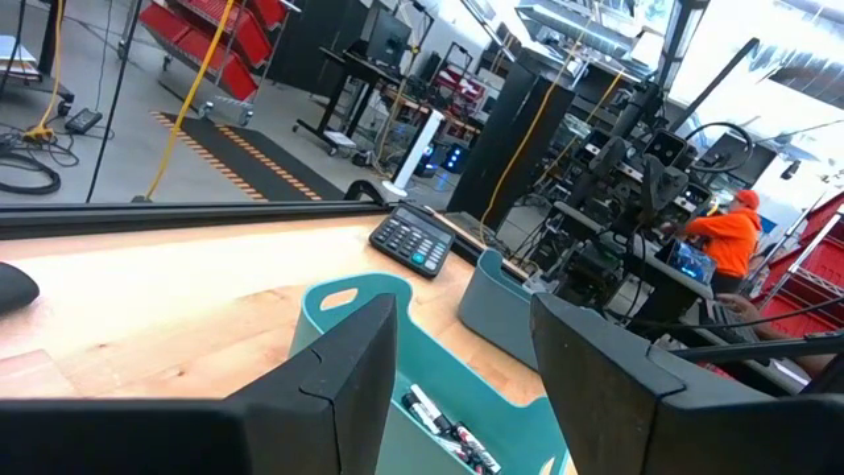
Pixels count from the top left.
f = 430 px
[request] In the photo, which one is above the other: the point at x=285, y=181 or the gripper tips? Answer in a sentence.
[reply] In the photo, the point at x=285, y=181 is above the gripper tips.
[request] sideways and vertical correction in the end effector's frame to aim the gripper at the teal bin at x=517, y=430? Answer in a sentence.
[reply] Move 66 mm to the right and 212 mm down.
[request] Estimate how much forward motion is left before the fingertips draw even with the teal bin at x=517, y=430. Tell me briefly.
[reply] Estimated 182 mm.
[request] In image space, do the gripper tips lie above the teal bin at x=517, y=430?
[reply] Yes.
